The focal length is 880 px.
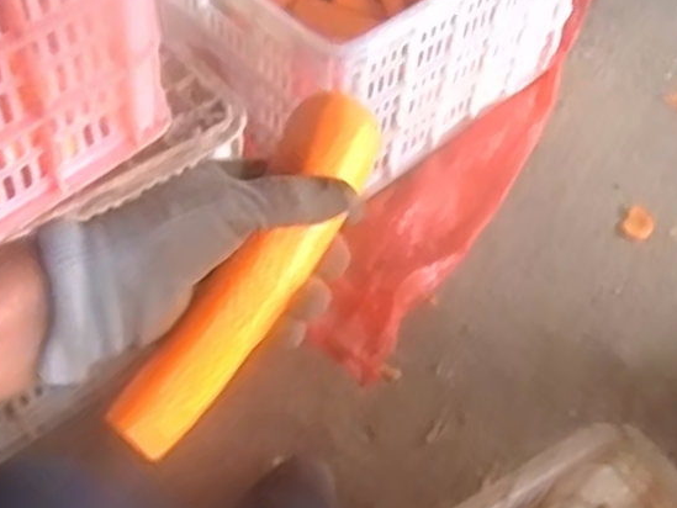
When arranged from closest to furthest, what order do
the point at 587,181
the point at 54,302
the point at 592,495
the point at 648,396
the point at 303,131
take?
1. the point at 54,302
2. the point at 303,131
3. the point at 592,495
4. the point at 648,396
5. the point at 587,181

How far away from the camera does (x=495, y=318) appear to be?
1000mm

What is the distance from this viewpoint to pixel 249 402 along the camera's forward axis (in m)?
0.92

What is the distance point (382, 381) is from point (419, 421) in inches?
2.23

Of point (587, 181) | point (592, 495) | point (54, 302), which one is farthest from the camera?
point (587, 181)

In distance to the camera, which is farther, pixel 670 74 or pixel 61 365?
pixel 670 74

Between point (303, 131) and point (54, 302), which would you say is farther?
point (303, 131)

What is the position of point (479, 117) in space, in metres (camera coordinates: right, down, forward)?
(0.185, -0.179, 1.151)

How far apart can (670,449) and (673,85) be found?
55.8cm

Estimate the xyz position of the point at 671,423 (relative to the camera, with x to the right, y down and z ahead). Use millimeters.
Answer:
(349, 177, 925)

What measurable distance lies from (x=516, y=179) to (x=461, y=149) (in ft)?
0.26

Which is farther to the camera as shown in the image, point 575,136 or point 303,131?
point 575,136

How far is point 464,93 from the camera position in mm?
1090

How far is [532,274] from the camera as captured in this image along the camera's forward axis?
1.04 m

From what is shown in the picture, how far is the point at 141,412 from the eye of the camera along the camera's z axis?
36.9cm

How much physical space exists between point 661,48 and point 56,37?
0.93m

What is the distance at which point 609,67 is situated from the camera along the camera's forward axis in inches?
48.44

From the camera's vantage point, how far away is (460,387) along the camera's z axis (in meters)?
0.95

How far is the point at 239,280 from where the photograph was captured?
384 mm

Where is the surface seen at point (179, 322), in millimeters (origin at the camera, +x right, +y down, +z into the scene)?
(-68, 29, 383)

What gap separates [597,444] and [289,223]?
360mm

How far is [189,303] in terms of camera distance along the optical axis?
38.3 cm

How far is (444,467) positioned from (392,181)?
1.172 ft
